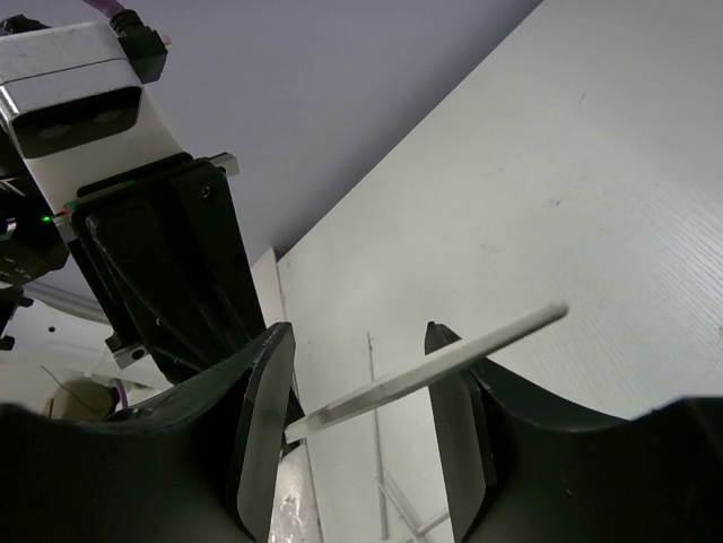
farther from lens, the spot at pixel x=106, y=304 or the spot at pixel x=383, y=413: the spot at pixel x=383, y=413
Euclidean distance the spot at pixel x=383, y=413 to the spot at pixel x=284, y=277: 13.4 inches
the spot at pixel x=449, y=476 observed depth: 4.3 inches
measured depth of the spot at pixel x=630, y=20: 19.4 inches
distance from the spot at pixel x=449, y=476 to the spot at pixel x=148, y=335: 6.0 inches
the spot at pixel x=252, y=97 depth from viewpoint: 25.2 inches
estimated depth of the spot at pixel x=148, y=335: 8.0 inches
